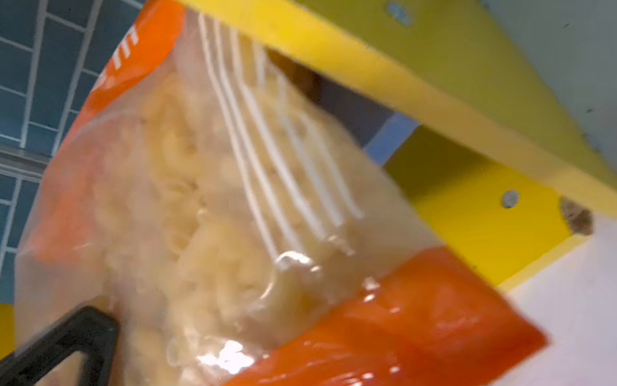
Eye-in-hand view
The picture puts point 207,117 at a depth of 13.4 centimeters.
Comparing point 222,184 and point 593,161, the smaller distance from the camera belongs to point 222,184.
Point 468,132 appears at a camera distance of 15.3 centimeters.
